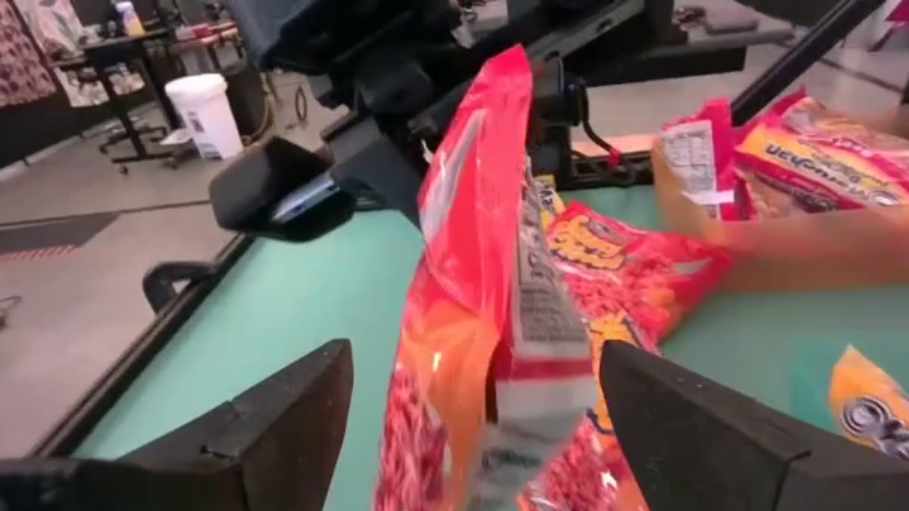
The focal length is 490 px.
<question>how do i move the hand so it points straight at the yellow Maruchan noodle packet @ <869, 400>, left/right and up/down</question>
<answer>Right: 6.2 inches, down: 2.1 inches</answer>
<question>Would the yellow Maruchan noodle packet @ <869, 400> remain out ahead of the end effector after it moves 1.1 inches forward?</question>
<answer>Yes</answer>
